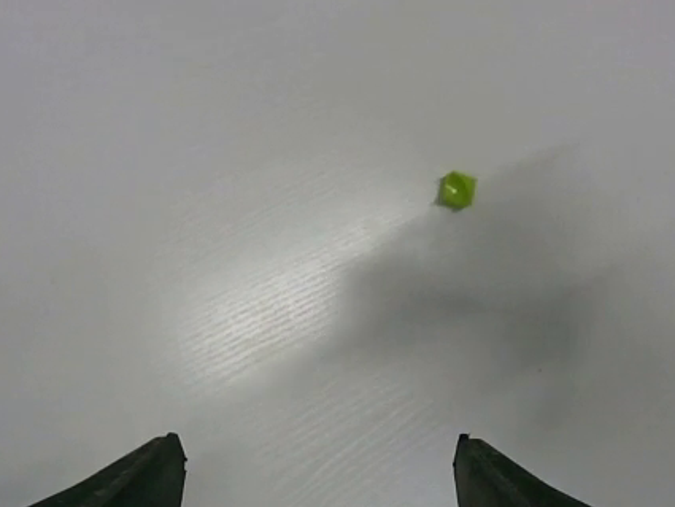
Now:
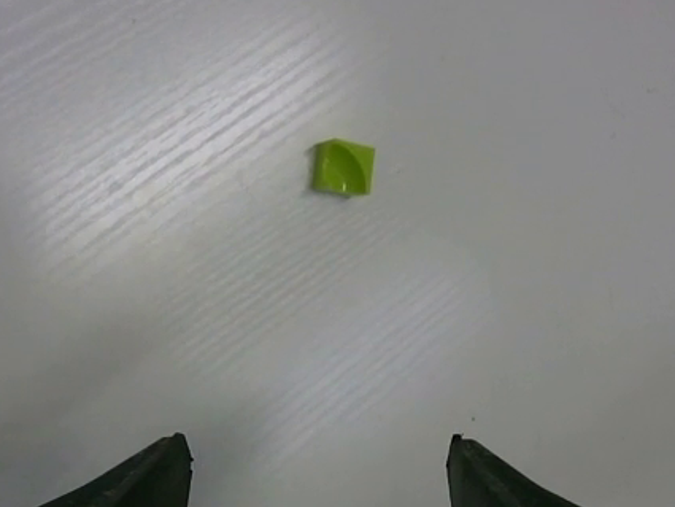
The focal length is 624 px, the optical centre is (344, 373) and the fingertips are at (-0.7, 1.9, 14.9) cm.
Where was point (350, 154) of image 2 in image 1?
[462, 181]
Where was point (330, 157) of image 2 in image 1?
[449, 182]
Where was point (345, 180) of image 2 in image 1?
[459, 195]
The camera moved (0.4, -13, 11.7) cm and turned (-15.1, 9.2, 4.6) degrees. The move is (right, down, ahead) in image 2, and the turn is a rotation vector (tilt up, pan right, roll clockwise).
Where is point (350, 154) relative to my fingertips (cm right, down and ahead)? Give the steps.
Match in image 1: (462, 181)
Lens distortion: small
Corrected for the turn = (462, 181) rotated by (15.1, -9.2, -4.6) degrees = (344, -21)
Disparity in y = -21 - 154 = -175 px
Pixels from centre = -21 - 373 = -394 px
Depth = (focal length * move down - pixels from centre * move ahead) / disparity = (624 * (-13) - (-394) * 11.7) / (-175) = (-8112 - (-4609.8)) / (-175) = -3502.2 / (-175) = 20.0 cm
Right of the camera = (x - centre x) * depth / focal length = (350 - 344) * 20.0 / 624 = 0.2 cm
Down from the camera = (y - centre y) * depth / focal length = (154 - 373) * 20.0 / 624 = -7.0 cm
From the fingertips = (right, down, depth) - fingertips = (0.2, -7.0, 20.0) - (-0.7, 1.9, 14.9) = (0.9, -8.9, 5.1) cm
Is that point where the fingertips would close? no
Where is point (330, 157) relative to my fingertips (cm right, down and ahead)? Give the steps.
Match in image 1: (449, 182)
Lens distortion: small
Corrected for the turn = (449, 182) rotated by (15.1, -9.2, -4.6) degrees = (330, -20)
Disparity in y = -20 - 157 = -177 px
Pixels from centre = -20 - 373 = -393 px
Depth = (focal length * move down - pixels from centre * move ahead) / disparity = (624 * (-13) - (-393) * 11.7) / (-177) = (-8112 - (-4598.1)) / (-177) = -3513.9 / (-177) = 19.9 cm
Right of the camera = (x - centre x) * depth / focal length = (330 - 344) * 19.9 / 624 = -0.4 cm
Down from the camera = (y - centre y) * depth / focal length = (157 - 373) * 19.9 / 624 = -6.9 cm
From the fingertips = (right, down, depth) - fingertips = (-0.4, -6.9, 19.9) - (-0.7, 1.9, 14.9) = (0.3, -8.8, 5.0) cm
Is that point where the fingertips would close? no
